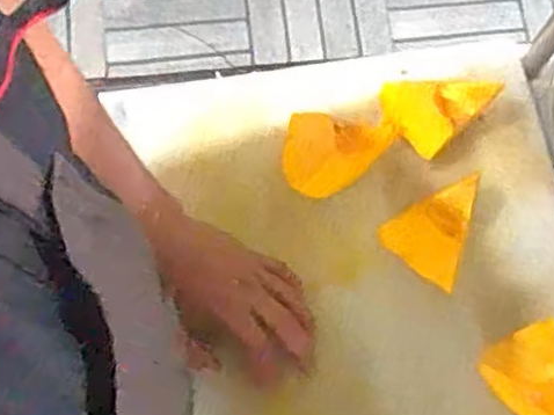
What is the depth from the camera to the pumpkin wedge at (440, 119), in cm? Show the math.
Opposite edges: (378, 94), (499, 94)
Physical span across the line of sight ≈ 11.7 cm
Span in pixels = 499 - 378 = 121 px
Focal length ≈ 770 px
Distance from the camera = focal length * physical span / span in pixels = 770 * 11.7 / 121 = 74.5 cm
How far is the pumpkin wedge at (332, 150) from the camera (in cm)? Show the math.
Opposite edges: (284, 136), (397, 136)
Physical span across the line of sight ≈ 10.4 cm
Span in pixels = 397 - 284 = 113 px
Distance from the camera = focal length * physical span / span in pixels = 770 * 10.4 / 113 = 70.9 cm
